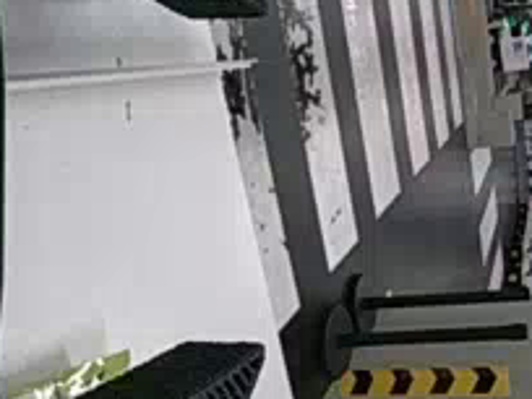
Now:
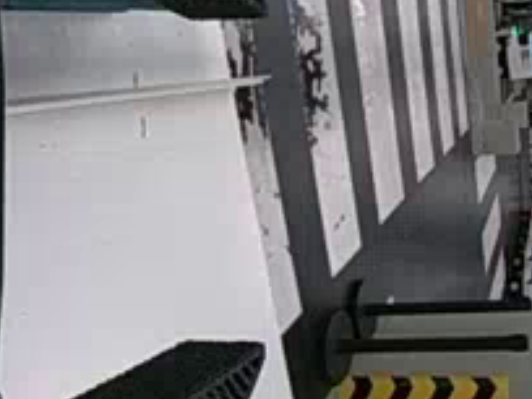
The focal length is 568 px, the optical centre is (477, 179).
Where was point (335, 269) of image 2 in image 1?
[332, 264]
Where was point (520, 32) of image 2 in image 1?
[512, 24]
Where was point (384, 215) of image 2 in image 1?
[381, 208]
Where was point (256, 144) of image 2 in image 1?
[249, 139]
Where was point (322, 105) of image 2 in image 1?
[314, 100]
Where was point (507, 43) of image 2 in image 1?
[499, 35]
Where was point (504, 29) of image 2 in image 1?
[497, 22]
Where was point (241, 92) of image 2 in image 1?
[231, 86]
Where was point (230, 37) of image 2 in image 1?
[220, 31]
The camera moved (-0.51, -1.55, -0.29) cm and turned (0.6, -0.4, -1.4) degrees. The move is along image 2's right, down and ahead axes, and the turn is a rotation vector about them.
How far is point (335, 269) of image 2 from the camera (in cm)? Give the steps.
Match in image 1: (332, 264)
Lens distortion: small
Without the rotation = (332, 264) rotated by (-0.6, 0.4, 1.4) degrees = (334, 266)
Parallax in y = 266 - 269 = -3 px, too small to triangulate
Depth ≈ 264.8 cm
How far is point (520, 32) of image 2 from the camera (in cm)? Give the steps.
Match in image 1: (512, 24)
Lens distortion: small
Without the rotation = (512, 24) rotated by (-0.6, 0.4, 1.4) degrees = (520, 31)
Parallax in y = 31 - 32 = -1 px, too small to triangulate
Depth ≈ 898.0 cm
